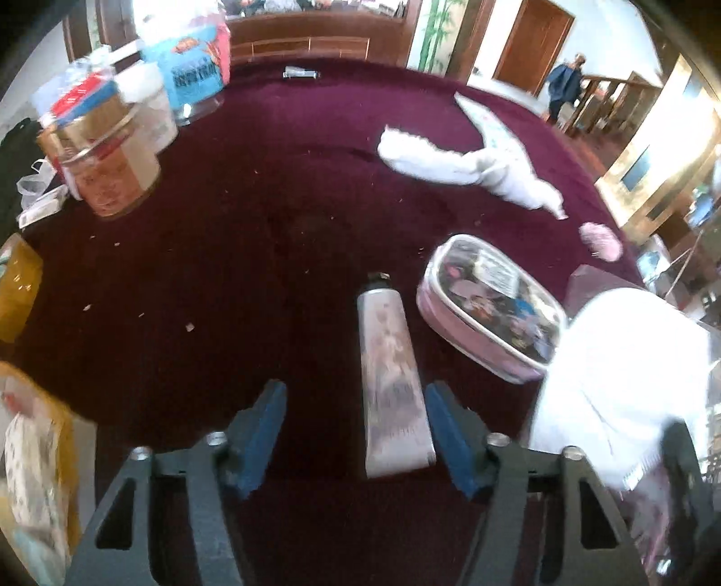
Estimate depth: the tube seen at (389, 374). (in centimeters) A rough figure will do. ~14 centimeters
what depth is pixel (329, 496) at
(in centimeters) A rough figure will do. ~12 centimeters
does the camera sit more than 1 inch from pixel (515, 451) yes
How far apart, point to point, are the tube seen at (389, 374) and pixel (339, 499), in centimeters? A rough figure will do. ~7 centimeters
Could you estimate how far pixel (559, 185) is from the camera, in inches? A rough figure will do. ~10 inches
